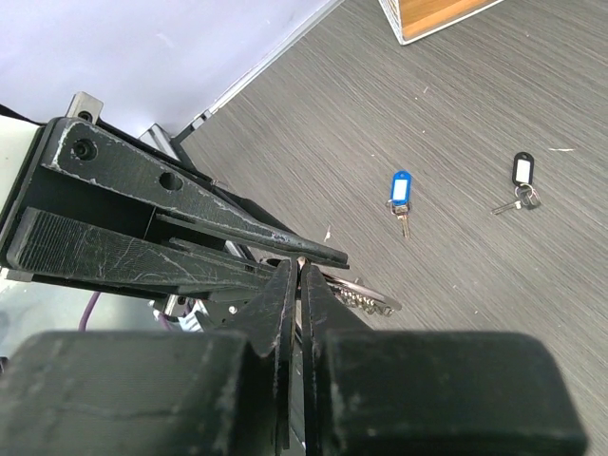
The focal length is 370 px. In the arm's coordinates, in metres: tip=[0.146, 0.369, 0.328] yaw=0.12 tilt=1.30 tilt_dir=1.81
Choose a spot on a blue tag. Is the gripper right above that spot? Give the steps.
Blue tag: at (402, 180)
Where the gripper would land: (298, 272)
Gap right in the image ≈ 0.018 m
Gap up in the image ≈ 0.201 m
Image right, in the arm's axes = (cos(yaw), sin(yaw)) = (cos(0.12), sin(0.12)) = (0.993, 0.120)
Image up, in the arm's axes = (-sin(yaw), cos(yaw)) = (-0.120, 0.993)
Move = gap right * image right + gap up * image up = 0.018 * (0.993, 0.120) + 0.201 * (-0.120, 0.993) = (-0.006, 0.202) m
Goal = tip + move = (0.146, 0.369) + (-0.006, 0.202) = (0.140, 0.571) m
Distance to move = sqrt((-0.006)^2 + 0.202^2) = 0.202 m
Lined up (within 0.02 m)? 0.202 >= 0.02, so no
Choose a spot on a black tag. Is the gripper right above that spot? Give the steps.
Black tag: at (524, 161)
Where the gripper would land: (298, 272)
Gap right in the image ≈ 0.158 m
Gap up in the image ≈ 0.200 m
Image right, in the arm's axes = (cos(yaw), sin(yaw)) = (cos(0.12), sin(0.12)) = (0.993, 0.120)
Image up, in the arm's axes = (-sin(yaw), cos(yaw)) = (-0.120, 0.993)
Move = gap right * image right + gap up * image up = 0.158 * (0.993, 0.120) + 0.200 * (-0.120, 0.993) = (0.133, 0.218) m
Goal = tip + move = (0.146, 0.369) + (0.133, 0.218) = (0.279, 0.587) m
Distance to move = sqrt(0.133^2 + 0.218^2) = 0.255 m
Lined up (within 0.02 m)? 0.255 >= 0.02, so no
